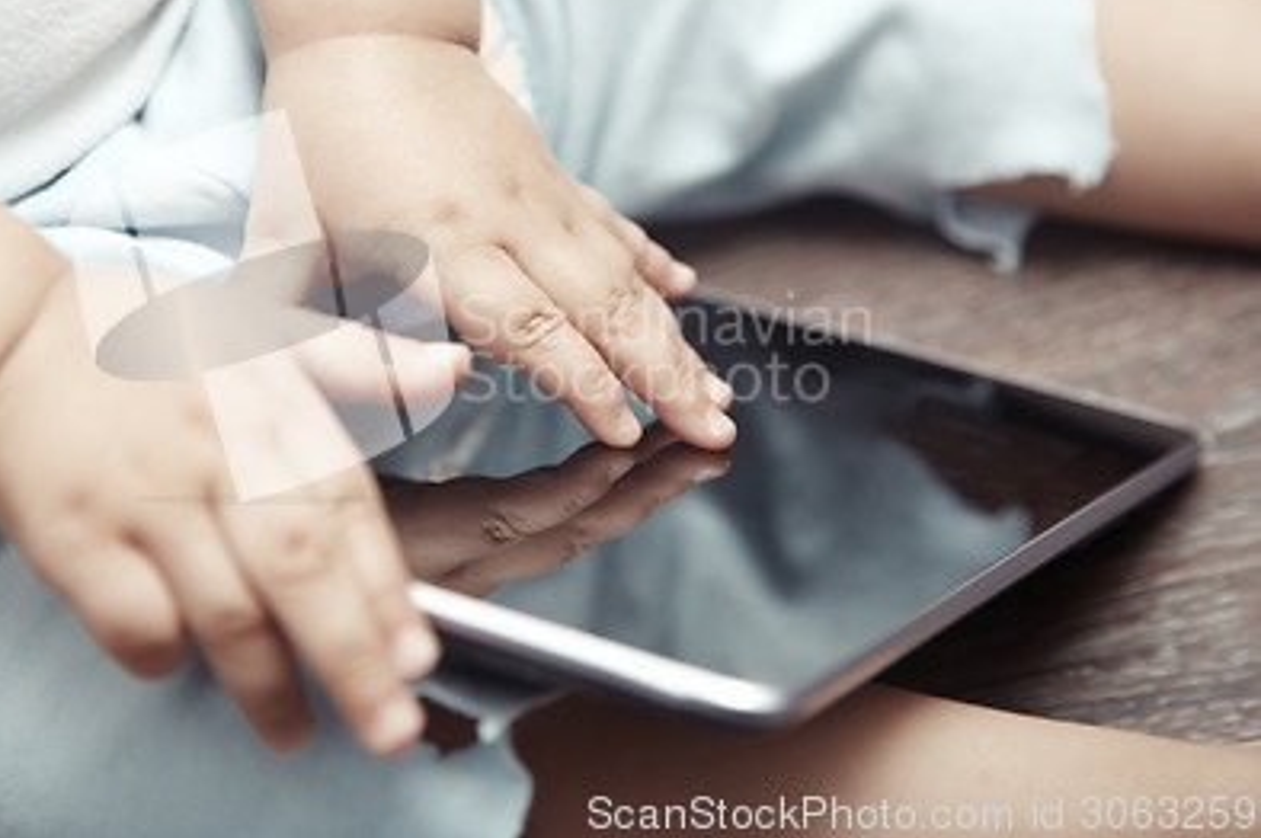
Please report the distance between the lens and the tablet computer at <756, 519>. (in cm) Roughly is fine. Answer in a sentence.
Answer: The tablet computer at <756, 519> appears at a camera distance of 53 centimeters.
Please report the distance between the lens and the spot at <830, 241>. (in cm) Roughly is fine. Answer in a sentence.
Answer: The spot at <830, 241> appears at a camera distance of 72 centimeters.
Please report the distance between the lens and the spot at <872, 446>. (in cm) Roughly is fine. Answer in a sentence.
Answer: The spot at <872, 446> appears at a camera distance of 56 centimeters.
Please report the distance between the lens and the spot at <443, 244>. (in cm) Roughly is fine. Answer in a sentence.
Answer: The spot at <443, 244> appears at a camera distance of 55 centimeters.
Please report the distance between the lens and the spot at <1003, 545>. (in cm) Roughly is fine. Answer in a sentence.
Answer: The spot at <1003, 545> appears at a camera distance of 52 centimeters.
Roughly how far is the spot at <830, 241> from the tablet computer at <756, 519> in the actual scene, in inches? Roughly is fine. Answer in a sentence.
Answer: The vector from the spot at <830, 241> to the tablet computer at <756, 519> has a length of 8 inches.
